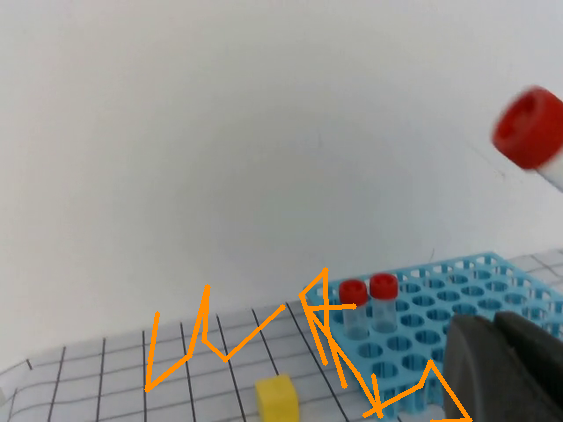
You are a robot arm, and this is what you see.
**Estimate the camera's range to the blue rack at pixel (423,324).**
59.6 cm

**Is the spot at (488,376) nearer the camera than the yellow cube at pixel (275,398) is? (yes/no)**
yes

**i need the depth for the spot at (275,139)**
68.2 cm

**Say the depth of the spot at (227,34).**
62.4 cm

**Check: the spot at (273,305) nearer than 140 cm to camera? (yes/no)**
yes

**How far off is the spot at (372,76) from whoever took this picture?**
68.3 cm

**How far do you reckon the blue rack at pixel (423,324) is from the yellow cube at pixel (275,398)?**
18.5 cm

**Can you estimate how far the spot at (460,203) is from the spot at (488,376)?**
73.5 cm

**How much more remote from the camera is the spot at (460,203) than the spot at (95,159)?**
14.4 cm

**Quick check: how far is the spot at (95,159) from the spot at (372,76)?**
35.6 cm

